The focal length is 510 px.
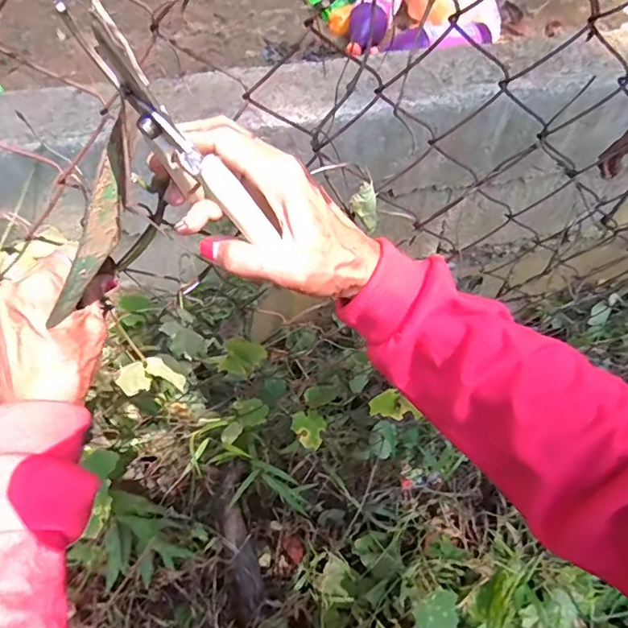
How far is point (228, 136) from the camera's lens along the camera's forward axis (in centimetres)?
25.9

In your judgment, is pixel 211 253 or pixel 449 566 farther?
pixel 449 566

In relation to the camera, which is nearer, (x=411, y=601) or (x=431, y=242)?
(x=411, y=601)

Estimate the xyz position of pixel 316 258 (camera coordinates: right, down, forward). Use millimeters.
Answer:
(1, -28, 257)

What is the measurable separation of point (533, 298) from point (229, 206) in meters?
1.199

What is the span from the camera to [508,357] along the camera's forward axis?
0.283 m

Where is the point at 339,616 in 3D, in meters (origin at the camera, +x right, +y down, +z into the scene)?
(0.047, 0.561, 0.938)

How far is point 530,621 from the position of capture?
3.099 feet

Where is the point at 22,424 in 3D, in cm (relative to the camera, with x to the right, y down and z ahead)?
(-15.9, 6.0, 27.5)

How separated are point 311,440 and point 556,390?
18.52 inches

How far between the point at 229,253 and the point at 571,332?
1236 mm

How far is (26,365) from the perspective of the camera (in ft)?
0.929

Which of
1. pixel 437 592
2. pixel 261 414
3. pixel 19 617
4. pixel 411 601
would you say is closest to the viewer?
pixel 19 617

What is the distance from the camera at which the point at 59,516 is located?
0.258 meters

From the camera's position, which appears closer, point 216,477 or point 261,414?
point 261,414

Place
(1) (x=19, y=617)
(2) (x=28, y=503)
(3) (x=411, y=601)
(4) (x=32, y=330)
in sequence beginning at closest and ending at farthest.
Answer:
(1) (x=19, y=617) < (2) (x=28, y=503) < (4) (x=32, y=330) < (3) (x=411, y=601)

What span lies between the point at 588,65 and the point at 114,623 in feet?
4.186

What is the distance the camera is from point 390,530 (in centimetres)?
104.8

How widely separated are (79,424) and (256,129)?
580 mm

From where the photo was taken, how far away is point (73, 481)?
0.270 meters

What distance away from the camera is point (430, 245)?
3.487ft

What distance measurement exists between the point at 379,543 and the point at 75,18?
1261 millimetres

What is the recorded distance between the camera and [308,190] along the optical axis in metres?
0.265
